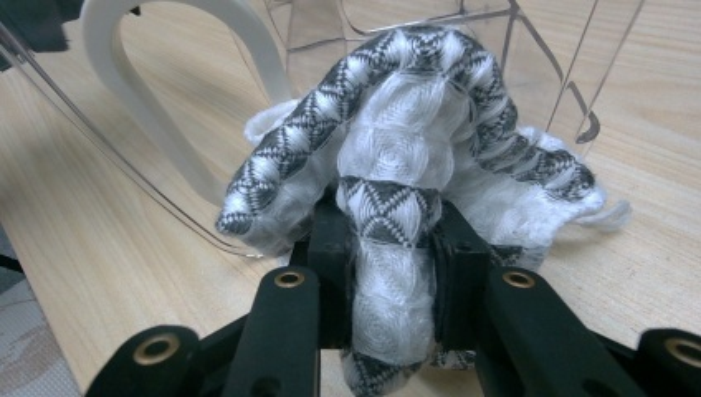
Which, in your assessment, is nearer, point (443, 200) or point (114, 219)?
point (443, 200)

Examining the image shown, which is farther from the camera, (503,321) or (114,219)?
(114,219)

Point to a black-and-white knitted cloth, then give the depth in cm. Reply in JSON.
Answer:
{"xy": [414, 108], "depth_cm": 7.3}

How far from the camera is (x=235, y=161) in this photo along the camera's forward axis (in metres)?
0.201

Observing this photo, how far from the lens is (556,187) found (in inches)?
3.61

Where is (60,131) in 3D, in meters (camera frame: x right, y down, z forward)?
(-0.211, -0.049, 0.260)

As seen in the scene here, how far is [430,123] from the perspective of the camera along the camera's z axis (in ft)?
0.248

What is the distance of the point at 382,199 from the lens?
0.250ft

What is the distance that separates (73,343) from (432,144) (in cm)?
17.7

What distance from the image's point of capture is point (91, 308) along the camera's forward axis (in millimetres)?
165

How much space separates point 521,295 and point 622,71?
0.175 m

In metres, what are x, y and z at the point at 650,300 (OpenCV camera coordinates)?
(0.100, 0.034, 0.119)

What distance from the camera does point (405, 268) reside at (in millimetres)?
76

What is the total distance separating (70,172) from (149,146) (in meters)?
0.055

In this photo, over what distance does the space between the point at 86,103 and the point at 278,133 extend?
0.278m

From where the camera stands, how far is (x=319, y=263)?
0.239ft

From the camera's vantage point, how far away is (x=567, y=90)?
0.179m

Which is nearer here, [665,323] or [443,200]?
[443,200]
